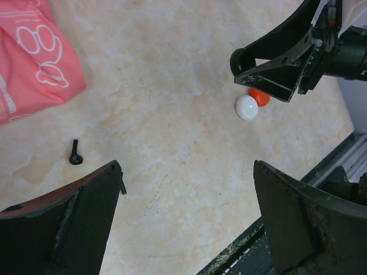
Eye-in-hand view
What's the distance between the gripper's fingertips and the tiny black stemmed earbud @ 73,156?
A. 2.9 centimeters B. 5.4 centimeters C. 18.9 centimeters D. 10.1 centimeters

C

